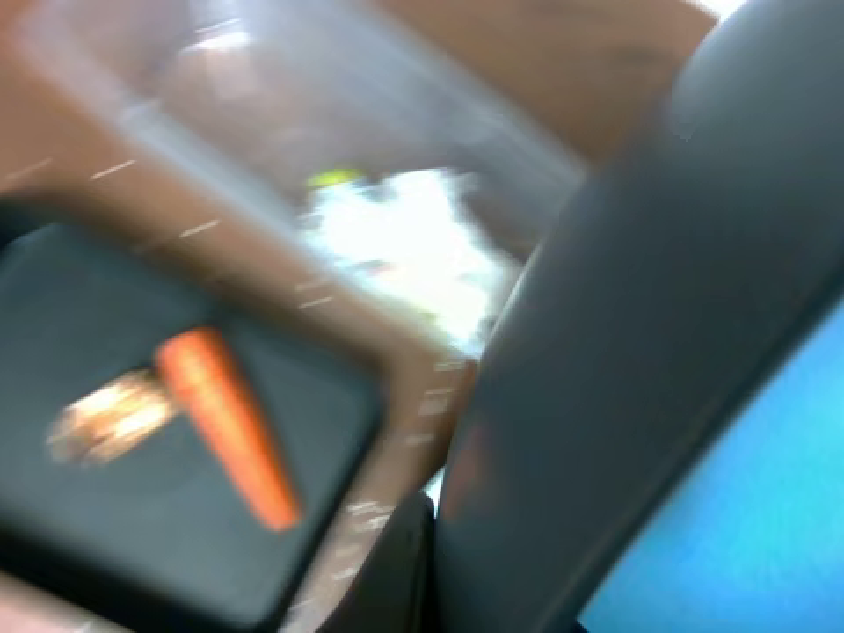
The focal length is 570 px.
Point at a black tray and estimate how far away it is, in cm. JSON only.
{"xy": [43, 310], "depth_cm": 35.4}
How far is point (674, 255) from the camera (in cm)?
6.2
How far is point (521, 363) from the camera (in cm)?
7.9
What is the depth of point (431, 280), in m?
0.381
